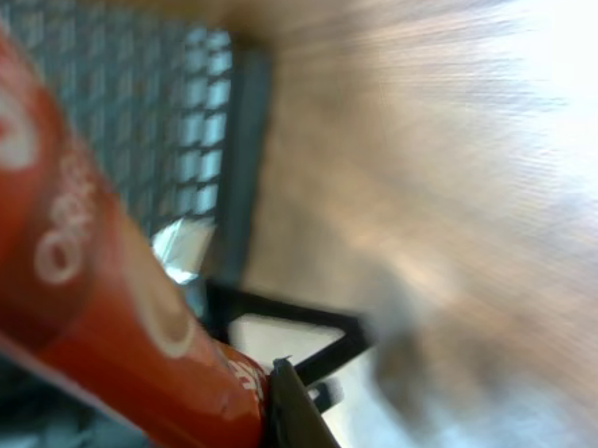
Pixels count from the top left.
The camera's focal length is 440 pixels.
What's the distance between the point at (589, 188) and the point at (573, 103)? Report lengths in cm. Tell me briefly. Answer: Estimated: 3.2 centimetres.
The point at (250, 69) from the point at (382, 263), distance? Report lengths in cm. Tell me briefly. Answer: It's about 24.2 centimetres.
Is the point at (573, 103) more distant from the camera than 25 centimetres? (yes/no) Answer: no
